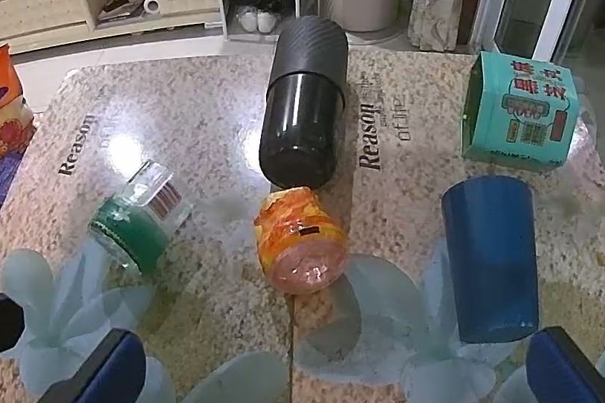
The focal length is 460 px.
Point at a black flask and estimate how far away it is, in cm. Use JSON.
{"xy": [305, 104], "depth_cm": 38.6}
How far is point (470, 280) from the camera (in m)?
0.32
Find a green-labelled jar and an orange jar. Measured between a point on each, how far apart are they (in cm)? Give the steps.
Green-labelled jar: pixel (134, 227), depth: about 32.6 cm
Orange jar: pixel (302, 242), depth: about 31.4 cm
Gap in the image plane: about 13.1 cm
Depth gap = 32.6 - 31.4 = 1.2 cm
Distance = sqrt(gap in the image plane^2 + depth gap^2) = sqrt(13.1^2 + 1.2^2) = 13.2 cm
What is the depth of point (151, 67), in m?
0.53
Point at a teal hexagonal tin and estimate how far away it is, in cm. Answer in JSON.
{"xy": [521, 111], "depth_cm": 36.8}
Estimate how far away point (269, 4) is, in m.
1.76
